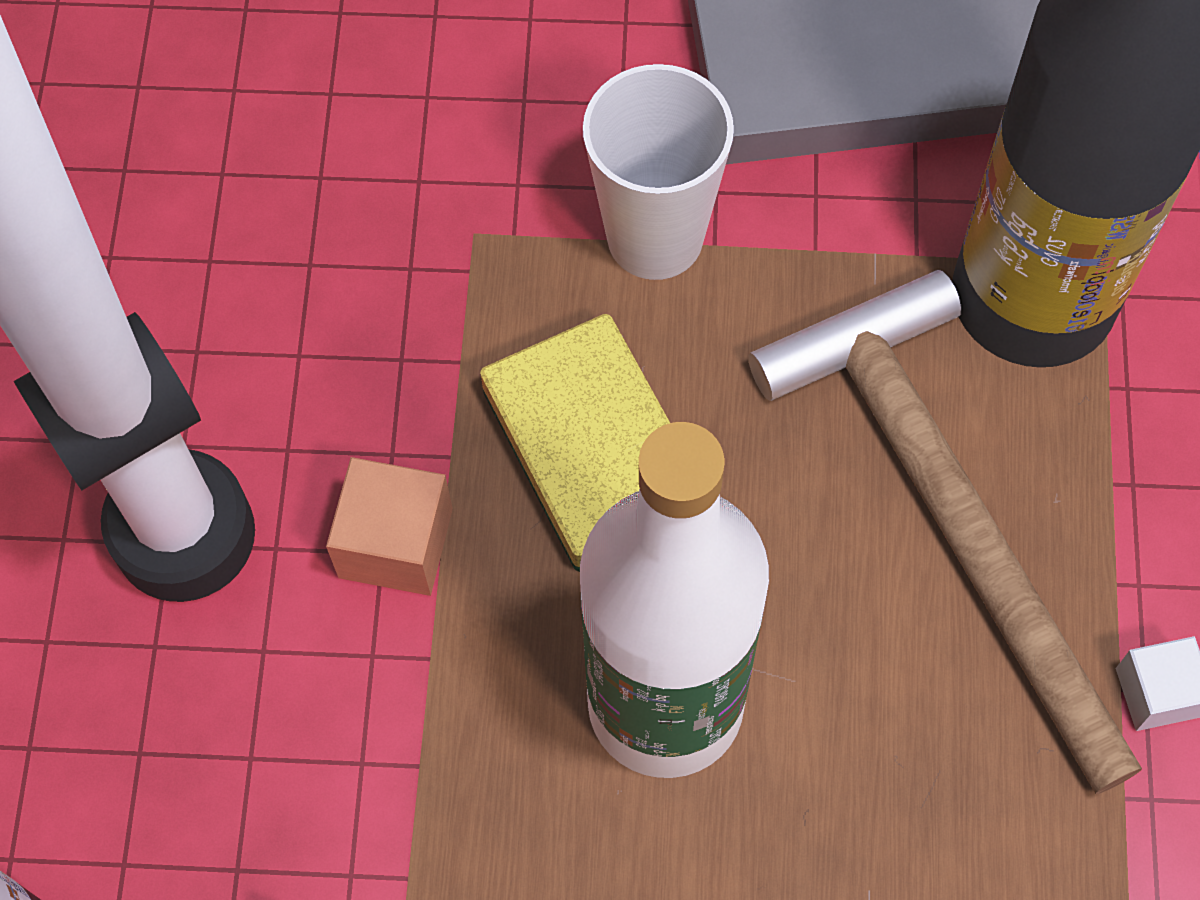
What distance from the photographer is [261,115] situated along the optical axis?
111.5 centimetres

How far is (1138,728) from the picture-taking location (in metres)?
0.965

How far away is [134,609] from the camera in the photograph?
1003mm

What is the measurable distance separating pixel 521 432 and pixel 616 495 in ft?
0.192

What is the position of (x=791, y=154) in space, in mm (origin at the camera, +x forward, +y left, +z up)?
(1097, -104, 161)

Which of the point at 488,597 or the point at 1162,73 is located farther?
the point at 488,597

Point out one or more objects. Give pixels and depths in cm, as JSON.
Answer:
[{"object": "bottle", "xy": [671, 610], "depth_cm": 77.3}, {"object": "hammer", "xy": [952, 499], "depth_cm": 99.3}]

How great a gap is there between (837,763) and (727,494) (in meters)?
0.148

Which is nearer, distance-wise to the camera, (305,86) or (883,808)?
(883,808)

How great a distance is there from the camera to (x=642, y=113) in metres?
1.023

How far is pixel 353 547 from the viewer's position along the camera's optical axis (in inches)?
37.90

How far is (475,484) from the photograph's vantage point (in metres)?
1.026

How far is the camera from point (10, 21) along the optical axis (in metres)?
1.142

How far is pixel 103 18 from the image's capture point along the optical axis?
1.142 metres

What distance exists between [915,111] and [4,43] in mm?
661

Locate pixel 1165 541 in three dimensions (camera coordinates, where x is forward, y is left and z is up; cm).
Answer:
(101.0, -28.4, -4.6)

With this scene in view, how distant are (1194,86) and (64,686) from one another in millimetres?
594

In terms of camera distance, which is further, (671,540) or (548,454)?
(548,454)
